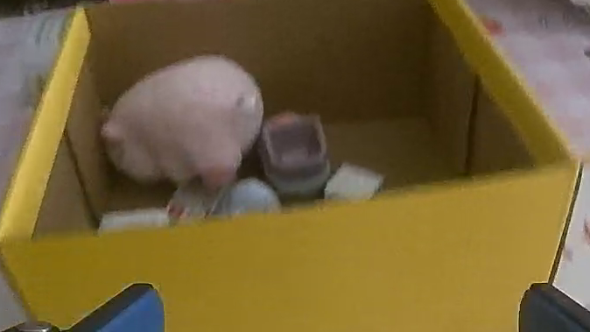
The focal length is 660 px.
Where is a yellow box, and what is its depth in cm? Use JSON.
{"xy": [425, 267], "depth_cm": 27.3}
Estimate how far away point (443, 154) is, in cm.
44.4
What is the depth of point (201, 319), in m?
0.27
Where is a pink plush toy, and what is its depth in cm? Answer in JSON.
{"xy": [186, 121], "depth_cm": 37.6}
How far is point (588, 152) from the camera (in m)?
0.45
